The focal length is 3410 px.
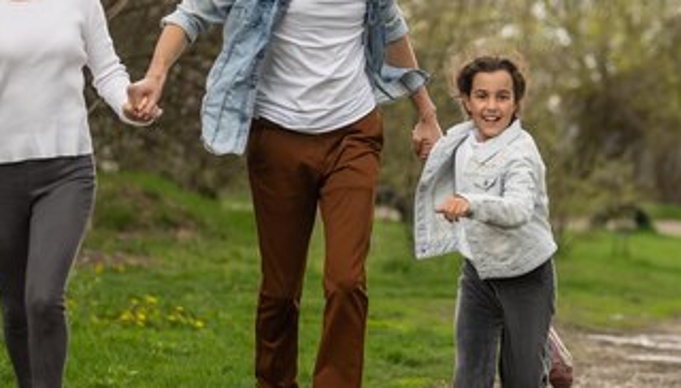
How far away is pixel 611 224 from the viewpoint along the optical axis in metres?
68.3

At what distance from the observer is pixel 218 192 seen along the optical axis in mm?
52175

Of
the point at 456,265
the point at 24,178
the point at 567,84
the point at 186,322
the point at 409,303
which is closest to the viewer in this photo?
the point at 24,178

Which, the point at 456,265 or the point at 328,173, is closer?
the point at 328,173

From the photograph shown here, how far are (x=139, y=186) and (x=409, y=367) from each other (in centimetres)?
2297

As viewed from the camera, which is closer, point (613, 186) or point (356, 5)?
point (356, 5)

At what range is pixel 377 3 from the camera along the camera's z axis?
1417 cm

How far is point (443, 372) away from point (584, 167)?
2509 centimetres

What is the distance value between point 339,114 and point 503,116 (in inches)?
31.5

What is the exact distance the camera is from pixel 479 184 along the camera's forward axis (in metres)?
13.3

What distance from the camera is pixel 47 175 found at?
13.1 m

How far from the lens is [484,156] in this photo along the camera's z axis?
13343 millimetres

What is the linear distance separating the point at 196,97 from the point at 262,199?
2275 cm

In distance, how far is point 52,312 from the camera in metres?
13.0

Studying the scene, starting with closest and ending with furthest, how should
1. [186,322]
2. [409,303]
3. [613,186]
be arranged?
1. [186,322]
2. [409,303]
3. [613,186]

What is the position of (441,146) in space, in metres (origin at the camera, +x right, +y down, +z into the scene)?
(0.40, -0.19, 13.60)

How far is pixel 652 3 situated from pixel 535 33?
15980mm

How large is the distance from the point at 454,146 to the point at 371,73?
41.6 inches

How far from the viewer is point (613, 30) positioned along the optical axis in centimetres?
7577

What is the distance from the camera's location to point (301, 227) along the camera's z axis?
46.9 ft

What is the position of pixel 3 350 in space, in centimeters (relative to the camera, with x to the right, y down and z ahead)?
(-181, 84, 1824)

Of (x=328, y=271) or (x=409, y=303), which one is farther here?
(x=409, y=303)

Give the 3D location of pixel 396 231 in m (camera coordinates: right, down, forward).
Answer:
(0.82, 0.54, 49.63)
